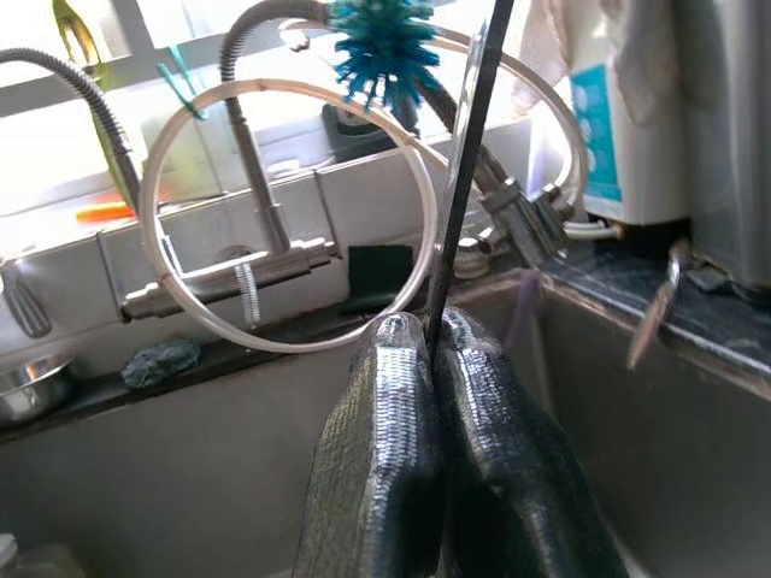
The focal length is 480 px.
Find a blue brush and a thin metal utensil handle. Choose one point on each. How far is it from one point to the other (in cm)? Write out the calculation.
Blue brush: pixel (387, 30), depth ≈ 24.6 cm
Thin metal utensil handle: pixel (464, 171), depth ≈ 7.5 cm
Difference in the image plane ≈ 11.5 cm
Depth difference = 24.6 - 7.5 = 17.1 cm
Total distance = √(difference in the image plane² + depth difference²) = √(11.5² + 17.1²) = 20.6 cm
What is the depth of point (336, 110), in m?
0.478
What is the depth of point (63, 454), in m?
0.405
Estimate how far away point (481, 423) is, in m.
0.063
